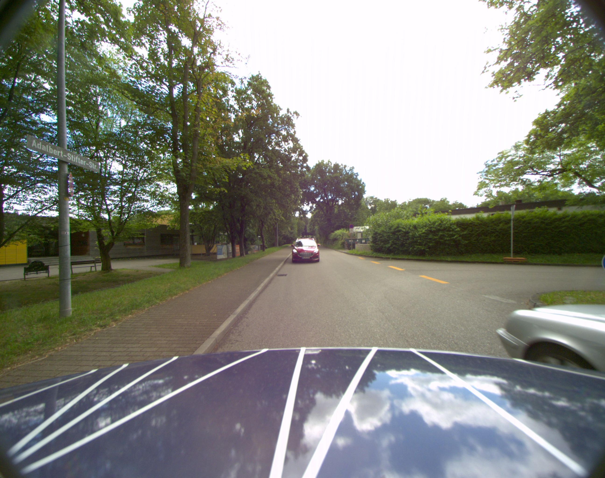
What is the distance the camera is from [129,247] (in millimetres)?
23397

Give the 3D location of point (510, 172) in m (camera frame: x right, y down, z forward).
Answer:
(15.91, -5.30, 16.35)

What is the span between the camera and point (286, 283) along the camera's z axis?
26.7 feet

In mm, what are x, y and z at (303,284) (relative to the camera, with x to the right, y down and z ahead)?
(-16, 1598, 7943)

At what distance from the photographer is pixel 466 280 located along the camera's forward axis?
7.86 metres

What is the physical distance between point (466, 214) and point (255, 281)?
2281 cm

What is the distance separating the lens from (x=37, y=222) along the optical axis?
32.3 feet

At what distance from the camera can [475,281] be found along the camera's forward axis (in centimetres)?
765

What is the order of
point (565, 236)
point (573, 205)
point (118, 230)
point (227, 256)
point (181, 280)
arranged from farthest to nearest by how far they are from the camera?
1. point (227, 256)
2. point (573, 205)
3. point (118, 230)
4. point (565, 236)
5. point (181, 280)

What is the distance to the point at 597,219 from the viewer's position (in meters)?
10.6

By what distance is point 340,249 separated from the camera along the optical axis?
28471mm

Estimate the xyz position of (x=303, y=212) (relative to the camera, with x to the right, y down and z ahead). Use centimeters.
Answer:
(-10, -579, 4210)

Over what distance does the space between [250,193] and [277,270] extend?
22.6 ft

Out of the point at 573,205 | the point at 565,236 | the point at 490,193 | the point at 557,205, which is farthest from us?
the point at 490,193

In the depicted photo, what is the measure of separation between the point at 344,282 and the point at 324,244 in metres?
40.5

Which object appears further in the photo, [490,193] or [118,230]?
[490,193]

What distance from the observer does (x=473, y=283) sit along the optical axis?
730 centimetres

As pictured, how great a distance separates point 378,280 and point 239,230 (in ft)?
39.0

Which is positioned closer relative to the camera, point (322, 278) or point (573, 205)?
point (322, 278)

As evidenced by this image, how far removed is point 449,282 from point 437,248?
7115 mm

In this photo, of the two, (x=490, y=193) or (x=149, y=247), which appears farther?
(x=149, y=247)

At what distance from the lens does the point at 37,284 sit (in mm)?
11220

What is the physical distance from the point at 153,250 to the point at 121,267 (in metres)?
8.08
